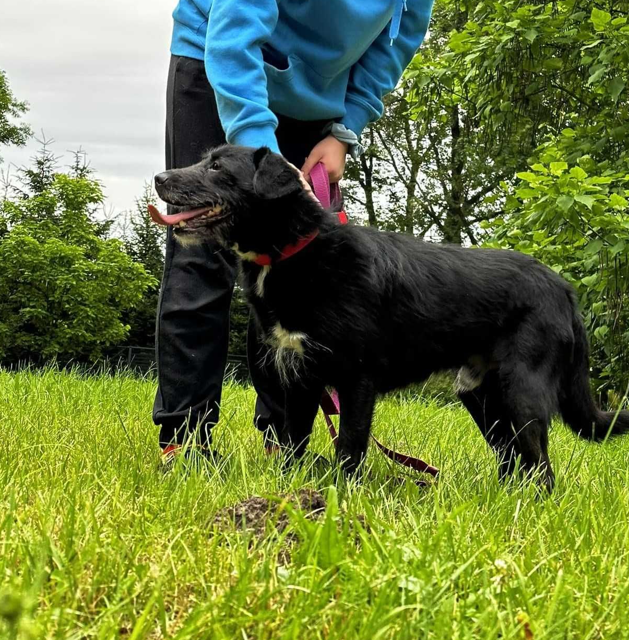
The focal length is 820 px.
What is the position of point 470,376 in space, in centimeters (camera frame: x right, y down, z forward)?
(74, 27, 387)

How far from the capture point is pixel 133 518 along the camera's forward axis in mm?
2227

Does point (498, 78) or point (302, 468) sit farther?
point (498, 78)

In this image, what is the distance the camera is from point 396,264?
3.55m

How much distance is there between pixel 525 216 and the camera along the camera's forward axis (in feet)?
25.7

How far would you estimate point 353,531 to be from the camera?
2.16m

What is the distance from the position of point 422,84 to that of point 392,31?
638 centimetres

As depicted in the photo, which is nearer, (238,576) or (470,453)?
(238,576)

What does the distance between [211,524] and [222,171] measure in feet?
5.67

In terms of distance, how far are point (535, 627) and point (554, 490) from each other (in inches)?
62.3

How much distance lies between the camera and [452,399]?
8.63 meters

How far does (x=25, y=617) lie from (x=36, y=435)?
264 centimetres

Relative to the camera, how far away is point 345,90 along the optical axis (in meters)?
3.96

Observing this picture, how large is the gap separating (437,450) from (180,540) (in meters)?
2.62

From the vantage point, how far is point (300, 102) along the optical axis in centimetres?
371

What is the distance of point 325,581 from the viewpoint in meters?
1.69

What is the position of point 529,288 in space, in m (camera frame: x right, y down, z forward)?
(0.97, -0.14, 3.69)

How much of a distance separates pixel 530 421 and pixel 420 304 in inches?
27.1

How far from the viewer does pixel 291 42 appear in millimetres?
3637

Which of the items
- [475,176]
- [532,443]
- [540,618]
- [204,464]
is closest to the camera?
[540,618]

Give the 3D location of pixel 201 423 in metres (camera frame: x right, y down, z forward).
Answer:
(-0.49, 0.44, 3.53)

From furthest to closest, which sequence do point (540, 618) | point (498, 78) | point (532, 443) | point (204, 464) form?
point (498, 78) → point (532, 443) → point (204, 464) → point (540, 618)

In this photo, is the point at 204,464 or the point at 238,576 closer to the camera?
the point at 238,576
